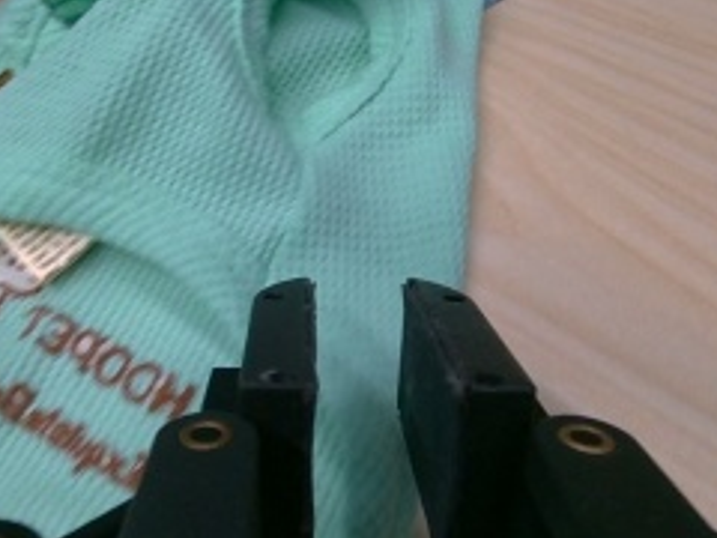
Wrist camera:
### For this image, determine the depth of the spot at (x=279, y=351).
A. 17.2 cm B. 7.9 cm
B. 7.9 cm

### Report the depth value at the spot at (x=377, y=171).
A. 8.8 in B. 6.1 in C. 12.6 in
B. 6.1 in

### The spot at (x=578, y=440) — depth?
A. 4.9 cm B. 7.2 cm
B. 7.2 cm

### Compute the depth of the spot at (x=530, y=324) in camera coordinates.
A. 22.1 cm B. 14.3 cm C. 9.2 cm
B. 14.3 cm

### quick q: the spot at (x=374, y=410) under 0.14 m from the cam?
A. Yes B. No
A. Yes

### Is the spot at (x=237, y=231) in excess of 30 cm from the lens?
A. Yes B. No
B. No

